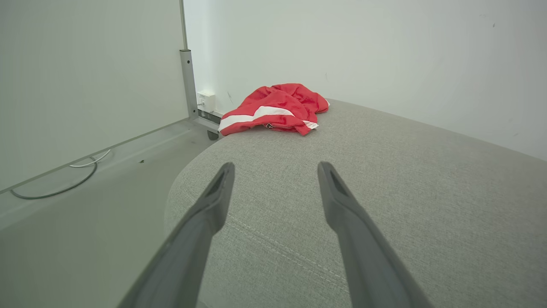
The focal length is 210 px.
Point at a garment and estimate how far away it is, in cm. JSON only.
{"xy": [282, 106], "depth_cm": 41.2}
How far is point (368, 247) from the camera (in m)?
0.06
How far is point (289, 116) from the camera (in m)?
0.37
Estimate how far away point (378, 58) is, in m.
0.62
